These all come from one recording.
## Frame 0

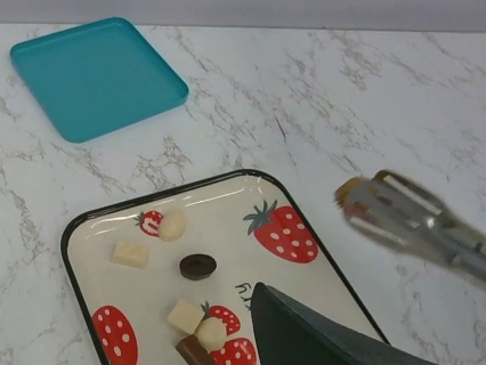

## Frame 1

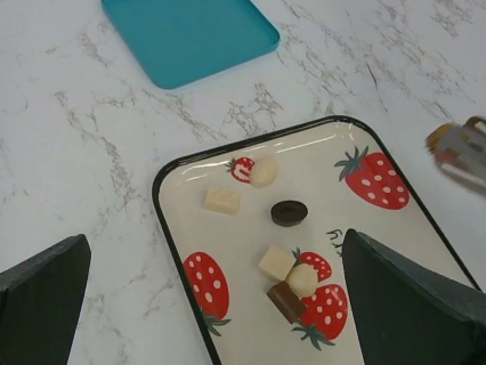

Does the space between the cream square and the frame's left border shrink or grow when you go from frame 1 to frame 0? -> shrink
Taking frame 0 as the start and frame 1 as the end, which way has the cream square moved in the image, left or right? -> right
